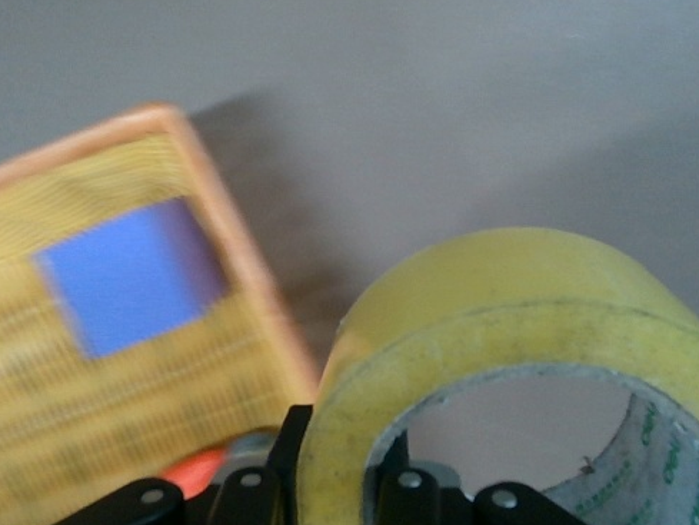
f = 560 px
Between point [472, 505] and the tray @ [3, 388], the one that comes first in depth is point [472, 505].
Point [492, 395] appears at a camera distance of 34.5 centimeters.
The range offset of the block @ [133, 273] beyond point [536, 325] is 16.8 centimeters.
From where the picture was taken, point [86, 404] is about 36.1 centimeters away.
